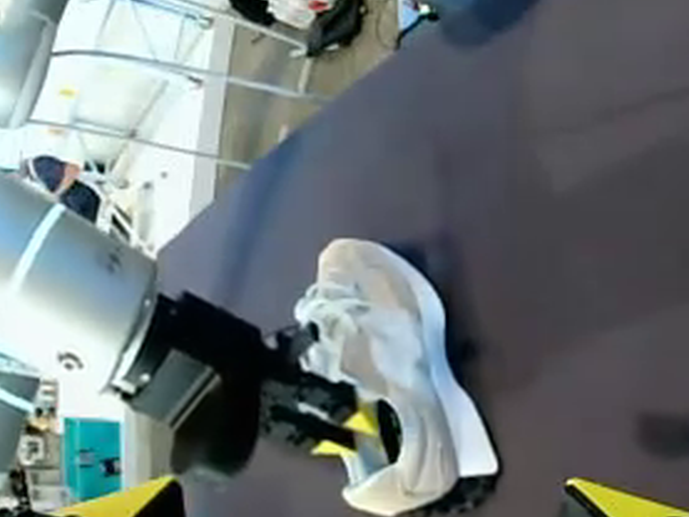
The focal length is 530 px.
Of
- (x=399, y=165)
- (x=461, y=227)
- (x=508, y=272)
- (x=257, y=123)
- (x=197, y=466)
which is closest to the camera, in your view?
(x=197, y=466)

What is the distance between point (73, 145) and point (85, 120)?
1.281 feet

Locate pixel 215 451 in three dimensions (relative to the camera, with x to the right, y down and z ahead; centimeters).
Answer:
(-7.6, 11.1, 28.6)

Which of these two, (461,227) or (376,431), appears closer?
(376,431)

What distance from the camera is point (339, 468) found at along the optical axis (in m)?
0.563

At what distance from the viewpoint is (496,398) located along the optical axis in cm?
41.3

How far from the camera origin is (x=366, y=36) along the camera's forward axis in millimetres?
2096

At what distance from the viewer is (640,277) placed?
329mm

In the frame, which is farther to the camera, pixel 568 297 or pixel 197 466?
pixel 568 297

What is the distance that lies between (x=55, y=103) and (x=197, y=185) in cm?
154.8

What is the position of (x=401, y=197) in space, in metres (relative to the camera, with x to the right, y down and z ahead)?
(0.060, -0.065, 0.553)

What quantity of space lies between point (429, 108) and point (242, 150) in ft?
8.275

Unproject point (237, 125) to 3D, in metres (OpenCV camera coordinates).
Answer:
(-0.648, -0.804, 3.068)

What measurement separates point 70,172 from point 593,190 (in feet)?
12.158

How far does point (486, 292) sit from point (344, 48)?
2.024m

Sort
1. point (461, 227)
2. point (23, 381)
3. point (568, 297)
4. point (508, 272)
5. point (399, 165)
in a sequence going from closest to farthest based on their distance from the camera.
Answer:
point (23, 381)
point (568, 297)
point (508, 272)
point (461, 227)
point (399, 165)

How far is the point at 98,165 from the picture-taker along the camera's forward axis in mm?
4710

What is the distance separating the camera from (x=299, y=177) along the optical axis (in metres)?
0.739

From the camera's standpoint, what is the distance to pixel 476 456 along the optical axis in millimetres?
398

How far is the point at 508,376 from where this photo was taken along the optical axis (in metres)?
0.407

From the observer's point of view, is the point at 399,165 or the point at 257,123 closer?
the point at 399,165

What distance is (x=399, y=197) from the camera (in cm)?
55.6

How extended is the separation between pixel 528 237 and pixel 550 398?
0.436 ft
